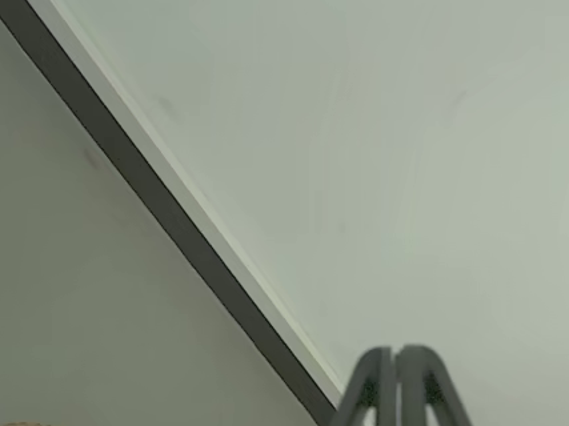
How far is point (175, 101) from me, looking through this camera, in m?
0.726 meters
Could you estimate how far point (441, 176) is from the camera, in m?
0.673 meters
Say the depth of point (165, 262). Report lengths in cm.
78.6 centimeters
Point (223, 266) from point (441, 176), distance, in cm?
28.8 centimeters
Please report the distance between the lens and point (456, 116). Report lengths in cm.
64.0 centimeters
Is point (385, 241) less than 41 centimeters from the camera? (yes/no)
no
